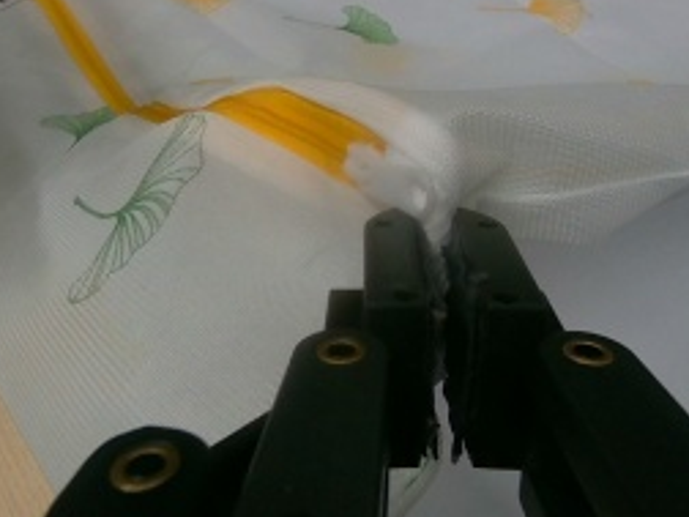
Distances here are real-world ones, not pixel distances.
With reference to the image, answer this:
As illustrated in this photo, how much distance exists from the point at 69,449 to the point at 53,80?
19.5cm

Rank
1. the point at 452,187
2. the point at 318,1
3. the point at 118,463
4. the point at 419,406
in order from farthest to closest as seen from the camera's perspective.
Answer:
the point at 318,1 → the point at 452,187 → the point at 419,406 → the point at 118,463

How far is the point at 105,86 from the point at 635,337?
27.4 centimetres

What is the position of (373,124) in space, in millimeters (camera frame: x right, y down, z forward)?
(7, -30, 133)

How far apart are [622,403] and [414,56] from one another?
27.8cm

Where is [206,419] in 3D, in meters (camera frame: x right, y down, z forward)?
(-0.044, 0.051, 0.193)

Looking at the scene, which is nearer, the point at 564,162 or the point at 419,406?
the point at 419,406

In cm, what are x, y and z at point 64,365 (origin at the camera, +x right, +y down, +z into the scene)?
(-10.0, 3.8, 21.7)

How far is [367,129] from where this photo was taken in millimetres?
133

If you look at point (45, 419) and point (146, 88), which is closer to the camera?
point (45, 419)

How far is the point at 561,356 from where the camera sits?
0.070 metres

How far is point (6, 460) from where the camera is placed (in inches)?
8.85

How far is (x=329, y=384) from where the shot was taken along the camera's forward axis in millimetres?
68

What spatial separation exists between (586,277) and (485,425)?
177 mm

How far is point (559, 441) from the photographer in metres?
0.064

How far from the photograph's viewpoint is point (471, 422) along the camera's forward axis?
0.264ft

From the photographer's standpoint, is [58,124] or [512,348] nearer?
[512,348]

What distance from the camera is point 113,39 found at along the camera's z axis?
12.76 inches

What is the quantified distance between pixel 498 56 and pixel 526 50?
1.6 cm

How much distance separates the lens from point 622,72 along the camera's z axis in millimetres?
302

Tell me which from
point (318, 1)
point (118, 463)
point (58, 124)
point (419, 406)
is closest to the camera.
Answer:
point (118, 463)

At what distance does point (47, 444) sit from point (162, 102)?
0.545ft

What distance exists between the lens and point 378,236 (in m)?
0.100
